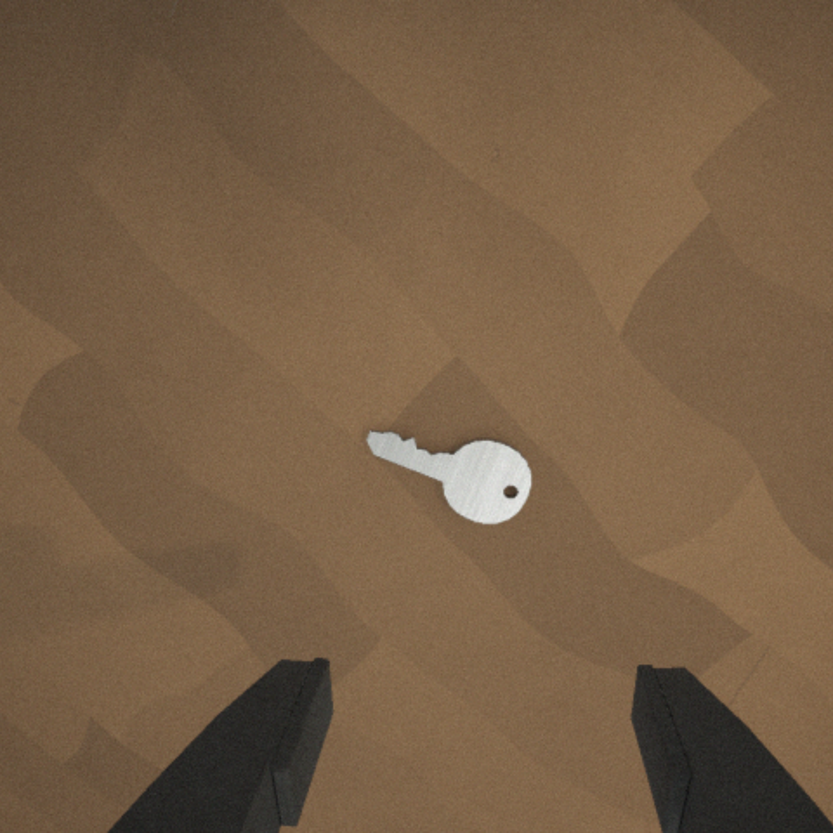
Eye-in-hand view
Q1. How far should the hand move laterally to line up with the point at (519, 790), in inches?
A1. Something like 0.4 inches to the right.

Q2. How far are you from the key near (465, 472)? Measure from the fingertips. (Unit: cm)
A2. Around 9.1 centimeters, I'd say.

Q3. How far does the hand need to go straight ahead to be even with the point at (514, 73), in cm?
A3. 9.1 centimeters along the approach axis.

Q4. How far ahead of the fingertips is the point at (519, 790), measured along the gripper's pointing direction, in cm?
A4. About 9.7 centimeters along the axis.

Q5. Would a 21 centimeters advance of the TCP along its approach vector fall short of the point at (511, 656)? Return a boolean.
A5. false

